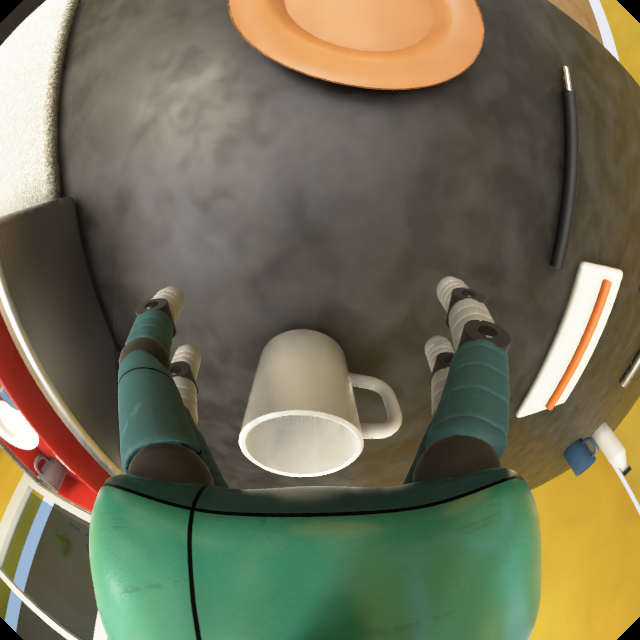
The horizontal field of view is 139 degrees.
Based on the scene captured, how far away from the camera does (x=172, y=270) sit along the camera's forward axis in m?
0.18

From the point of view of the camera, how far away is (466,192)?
16.1 centimetres

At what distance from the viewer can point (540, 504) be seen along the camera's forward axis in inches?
28.51

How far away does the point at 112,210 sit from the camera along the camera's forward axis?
0.15m

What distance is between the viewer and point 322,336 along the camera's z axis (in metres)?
0.21

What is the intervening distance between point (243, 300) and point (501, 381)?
0.598 feet

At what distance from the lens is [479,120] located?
5.16 inches

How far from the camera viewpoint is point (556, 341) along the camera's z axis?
22.8 centimetres

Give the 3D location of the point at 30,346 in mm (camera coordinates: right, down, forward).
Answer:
(-206, 19, 104)

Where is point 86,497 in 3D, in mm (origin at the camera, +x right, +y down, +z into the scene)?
(-583, 443, 359)

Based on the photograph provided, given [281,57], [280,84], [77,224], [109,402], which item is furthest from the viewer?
[109,402]

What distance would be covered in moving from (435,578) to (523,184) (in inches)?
9.95

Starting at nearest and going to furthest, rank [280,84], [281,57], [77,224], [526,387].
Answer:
[281,57] < [280,84] < [77,224] < [526,387]

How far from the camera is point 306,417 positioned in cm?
22.0

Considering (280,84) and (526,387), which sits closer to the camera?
(280,84)

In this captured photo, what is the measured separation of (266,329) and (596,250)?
0.38 m

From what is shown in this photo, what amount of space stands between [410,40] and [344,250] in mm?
172

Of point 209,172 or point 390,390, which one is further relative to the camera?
point 390,390

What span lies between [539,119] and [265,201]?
0.813 ft

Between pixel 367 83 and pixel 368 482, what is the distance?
477 millimetres

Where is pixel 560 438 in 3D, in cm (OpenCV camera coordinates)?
(57.6, 28.4, 39.6)

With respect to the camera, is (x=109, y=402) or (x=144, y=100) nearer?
(x=144, y=100)

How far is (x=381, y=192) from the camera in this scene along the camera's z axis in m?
0.16
